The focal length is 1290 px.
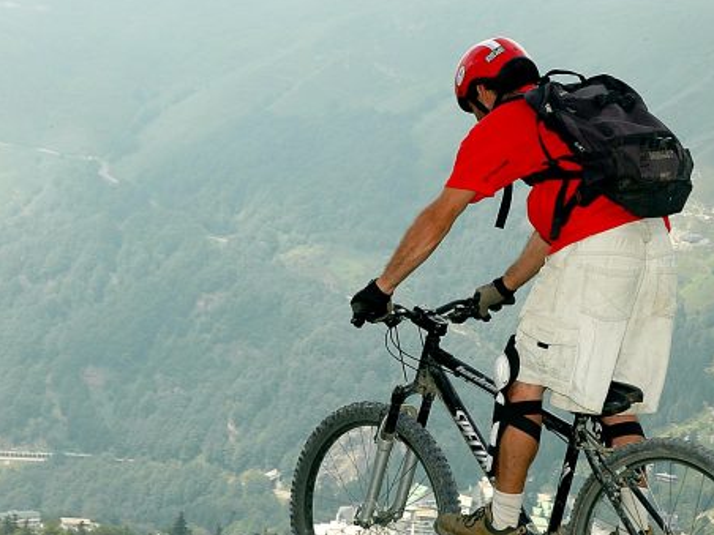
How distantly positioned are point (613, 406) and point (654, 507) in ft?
2.18

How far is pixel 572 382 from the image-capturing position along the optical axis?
7.77 meters

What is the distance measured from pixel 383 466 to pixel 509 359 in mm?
2121

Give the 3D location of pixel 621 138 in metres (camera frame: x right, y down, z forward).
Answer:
(1.57, -0.77, 7.60)

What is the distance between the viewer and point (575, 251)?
7.80m

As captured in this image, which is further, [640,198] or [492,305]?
[492,305]

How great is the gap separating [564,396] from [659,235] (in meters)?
1.18

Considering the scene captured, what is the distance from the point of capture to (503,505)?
8516 millimetres

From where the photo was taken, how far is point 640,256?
7859mm

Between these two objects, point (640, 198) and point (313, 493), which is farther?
point (313, 493)

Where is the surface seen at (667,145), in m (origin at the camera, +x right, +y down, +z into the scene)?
(1.87, -0.73, 7.68)

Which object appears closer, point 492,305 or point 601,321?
point 601,321

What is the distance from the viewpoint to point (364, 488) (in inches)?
400

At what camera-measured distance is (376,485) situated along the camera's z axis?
9987mm

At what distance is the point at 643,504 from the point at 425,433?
2284 mm

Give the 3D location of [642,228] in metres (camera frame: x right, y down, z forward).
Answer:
(1.77, -0.25, 7.91)

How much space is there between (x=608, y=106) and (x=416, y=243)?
1459 mm

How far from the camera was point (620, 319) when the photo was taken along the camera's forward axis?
25.6 feet

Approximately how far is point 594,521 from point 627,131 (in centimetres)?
247

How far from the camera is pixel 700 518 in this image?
7.51m

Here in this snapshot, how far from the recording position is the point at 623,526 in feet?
26.1
